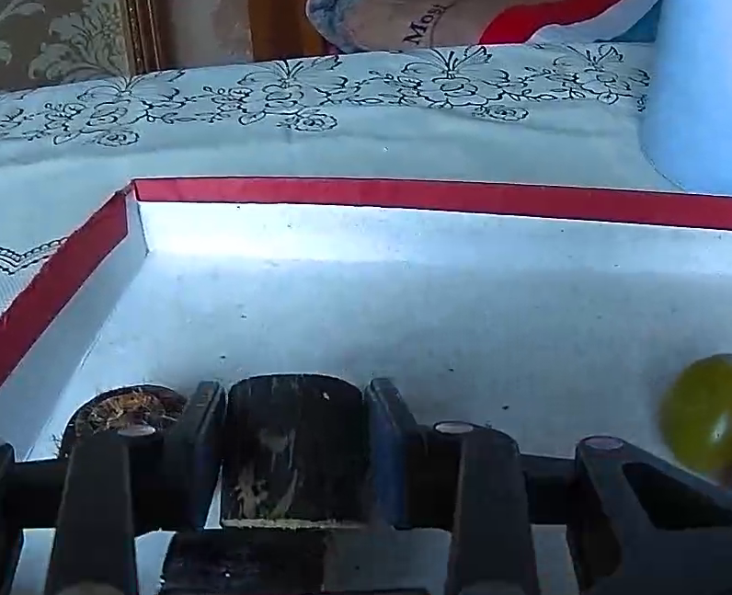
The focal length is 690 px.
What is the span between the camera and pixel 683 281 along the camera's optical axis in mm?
258

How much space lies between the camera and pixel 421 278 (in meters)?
0.265

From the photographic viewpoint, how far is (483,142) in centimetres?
38.2

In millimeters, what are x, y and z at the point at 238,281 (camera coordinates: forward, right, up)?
(266, -49, 6)

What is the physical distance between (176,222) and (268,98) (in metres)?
0.200

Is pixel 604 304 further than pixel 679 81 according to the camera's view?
No

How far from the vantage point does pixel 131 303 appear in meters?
0.254

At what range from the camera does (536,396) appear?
21.5 centimetres

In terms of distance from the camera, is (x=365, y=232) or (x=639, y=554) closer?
(x=639, y=554)

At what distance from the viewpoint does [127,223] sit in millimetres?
262

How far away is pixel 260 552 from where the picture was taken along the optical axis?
5.00 inches

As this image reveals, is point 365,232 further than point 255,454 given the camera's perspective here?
Yes

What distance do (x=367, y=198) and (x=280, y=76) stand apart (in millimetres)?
257

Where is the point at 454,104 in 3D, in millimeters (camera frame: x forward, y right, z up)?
(433, 59, 124)

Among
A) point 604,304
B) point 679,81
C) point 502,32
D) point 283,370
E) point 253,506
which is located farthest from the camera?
point 502,32

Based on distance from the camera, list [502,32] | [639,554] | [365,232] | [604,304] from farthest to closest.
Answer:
1. [502,32]
2. [365,232]
3. [604,304]
4. [639,554]

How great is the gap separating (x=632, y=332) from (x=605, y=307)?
1.5 centimetres

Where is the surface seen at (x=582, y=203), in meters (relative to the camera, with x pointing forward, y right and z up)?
(0.258, 0.085, 0.035)

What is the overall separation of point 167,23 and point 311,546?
40.68 inches

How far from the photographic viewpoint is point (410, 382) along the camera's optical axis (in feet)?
0.731

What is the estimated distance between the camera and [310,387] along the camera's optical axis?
14.8 cm

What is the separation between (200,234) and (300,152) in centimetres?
11.4

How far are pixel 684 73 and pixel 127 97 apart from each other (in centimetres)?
36.3
